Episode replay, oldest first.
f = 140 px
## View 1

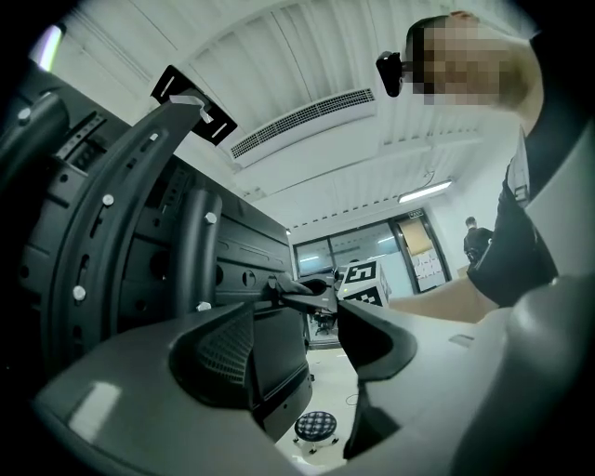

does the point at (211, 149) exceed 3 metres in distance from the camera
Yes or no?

no

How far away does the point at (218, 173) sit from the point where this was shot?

1.58 metres

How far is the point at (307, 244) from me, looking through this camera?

3.86 metres

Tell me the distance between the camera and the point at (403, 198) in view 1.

2.04 metres

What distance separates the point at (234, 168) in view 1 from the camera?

1.58 metres

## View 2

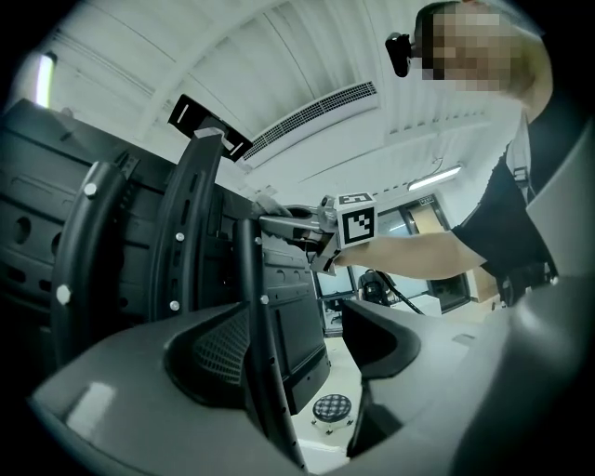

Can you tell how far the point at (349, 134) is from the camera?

1.17 metres

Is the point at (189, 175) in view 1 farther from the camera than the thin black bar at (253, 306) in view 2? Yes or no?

yes

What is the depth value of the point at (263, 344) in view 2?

0.16 metres

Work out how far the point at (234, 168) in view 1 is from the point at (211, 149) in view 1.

0.37 metres

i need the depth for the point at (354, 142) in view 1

1.21 metres

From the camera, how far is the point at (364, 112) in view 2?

0.96 metres

